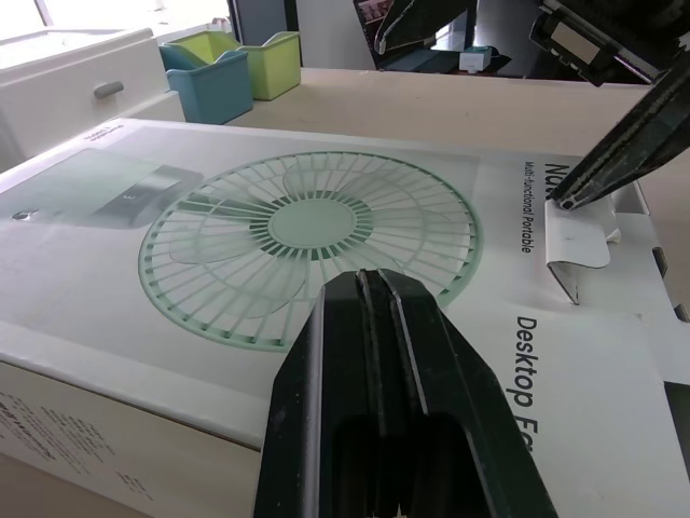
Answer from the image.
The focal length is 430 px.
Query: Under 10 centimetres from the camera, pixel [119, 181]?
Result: no
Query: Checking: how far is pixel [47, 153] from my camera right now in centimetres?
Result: 20.0 centimetres
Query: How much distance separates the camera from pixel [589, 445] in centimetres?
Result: 7.9 centimetres
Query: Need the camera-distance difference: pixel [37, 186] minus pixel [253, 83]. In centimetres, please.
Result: -32.9 centimetres
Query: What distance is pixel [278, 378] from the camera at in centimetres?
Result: 7.5 centimetres
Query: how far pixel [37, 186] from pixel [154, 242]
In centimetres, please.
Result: 7.9 centimetres
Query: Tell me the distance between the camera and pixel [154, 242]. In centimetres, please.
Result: 13.9 centimetres
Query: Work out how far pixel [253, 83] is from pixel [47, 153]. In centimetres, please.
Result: 34.3 centimetres
